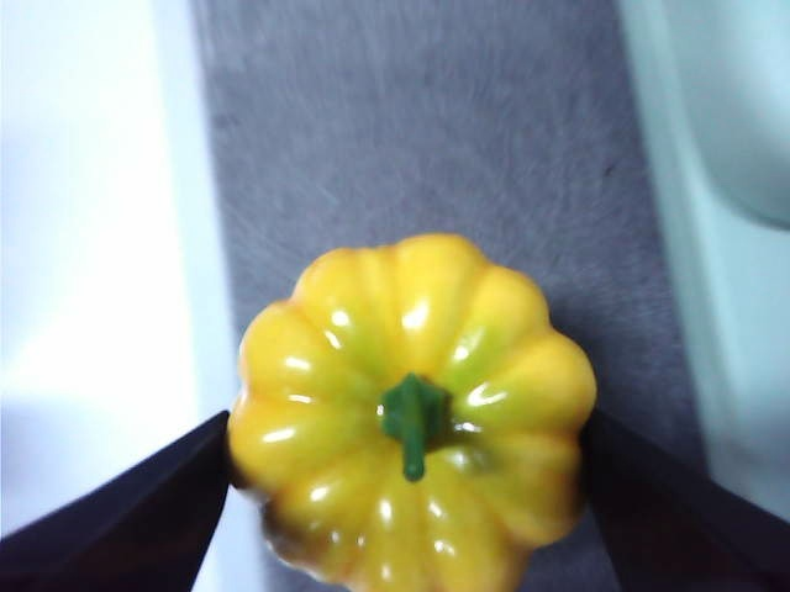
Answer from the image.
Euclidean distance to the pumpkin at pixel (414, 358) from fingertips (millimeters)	22
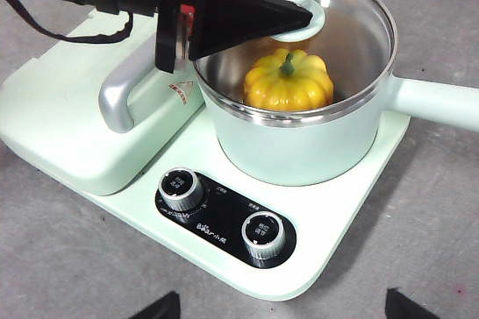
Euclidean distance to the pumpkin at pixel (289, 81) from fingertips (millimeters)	257
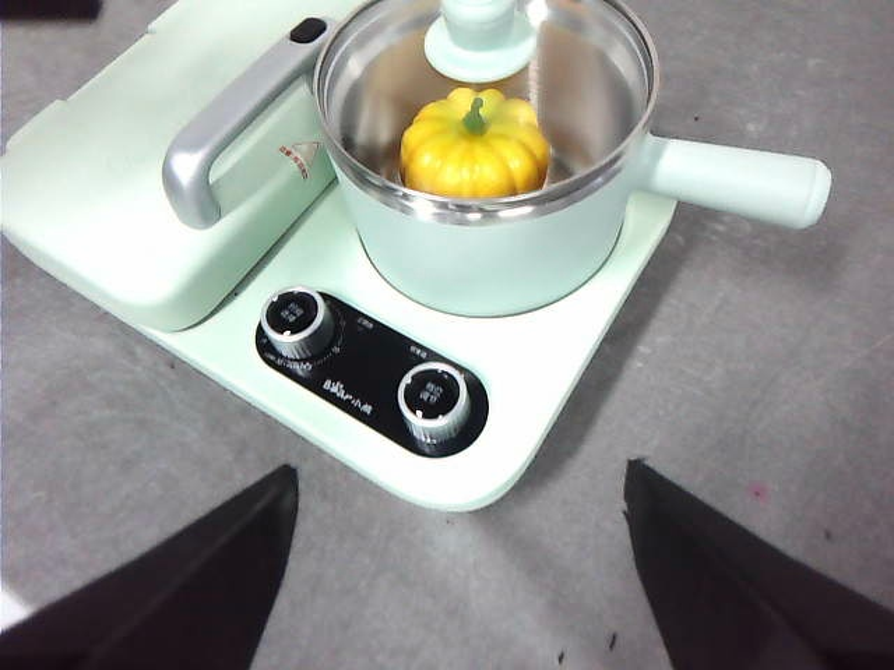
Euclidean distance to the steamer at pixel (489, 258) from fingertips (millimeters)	173
